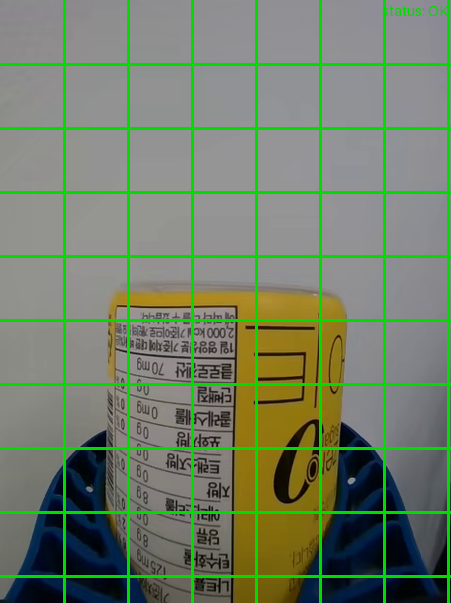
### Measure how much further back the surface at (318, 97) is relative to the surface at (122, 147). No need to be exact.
0.09 m.

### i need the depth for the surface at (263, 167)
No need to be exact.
0.28 m.

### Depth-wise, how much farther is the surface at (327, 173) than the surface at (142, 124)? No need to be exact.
0.10 m.

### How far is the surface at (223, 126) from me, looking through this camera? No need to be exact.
0.25 m.

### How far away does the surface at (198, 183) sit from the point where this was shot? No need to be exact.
0.24 m.

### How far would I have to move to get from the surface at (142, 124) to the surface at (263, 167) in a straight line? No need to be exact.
0.10 m.

